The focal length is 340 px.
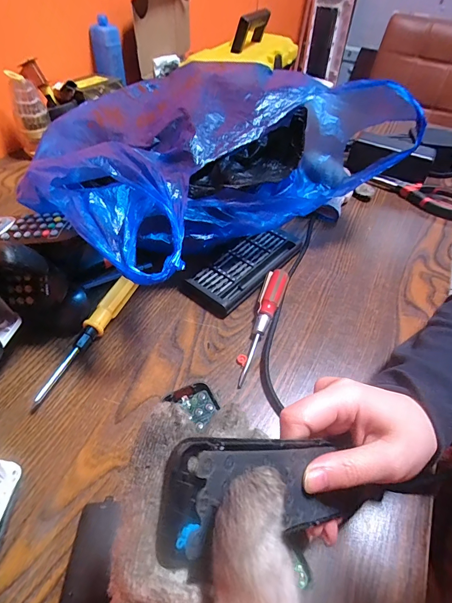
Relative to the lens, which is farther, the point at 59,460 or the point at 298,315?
the point at 298,315

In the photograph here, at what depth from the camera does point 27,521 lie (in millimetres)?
229

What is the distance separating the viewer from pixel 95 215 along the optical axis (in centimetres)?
26.9

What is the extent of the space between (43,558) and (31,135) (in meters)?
0.560

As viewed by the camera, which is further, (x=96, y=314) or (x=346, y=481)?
(x=96, y=314)

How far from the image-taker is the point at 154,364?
0.318 m

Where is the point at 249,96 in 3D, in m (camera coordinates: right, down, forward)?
(0.027, -0.232, 0.385)

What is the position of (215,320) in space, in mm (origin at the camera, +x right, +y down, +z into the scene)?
(-11, 21, 356)

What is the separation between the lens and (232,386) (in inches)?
12.06

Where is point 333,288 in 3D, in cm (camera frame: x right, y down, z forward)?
(12.7, -1.5, 39.8)

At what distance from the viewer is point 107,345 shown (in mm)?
329

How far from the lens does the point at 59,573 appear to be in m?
0.212

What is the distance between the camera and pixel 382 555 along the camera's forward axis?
227 millimetres

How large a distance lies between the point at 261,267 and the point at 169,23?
0.698 metres

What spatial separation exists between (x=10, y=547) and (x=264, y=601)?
200 millimetres

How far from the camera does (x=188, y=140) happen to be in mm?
348

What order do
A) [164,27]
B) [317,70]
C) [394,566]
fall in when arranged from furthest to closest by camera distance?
[317,70] > [164,27] > [394,566]

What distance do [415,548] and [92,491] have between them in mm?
230

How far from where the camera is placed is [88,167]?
0.882 ft

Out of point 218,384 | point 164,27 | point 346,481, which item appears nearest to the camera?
point 346,481

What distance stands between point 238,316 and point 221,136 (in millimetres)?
193

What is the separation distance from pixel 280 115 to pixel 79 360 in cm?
33.2

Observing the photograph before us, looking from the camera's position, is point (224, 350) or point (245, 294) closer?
point (224, 350)
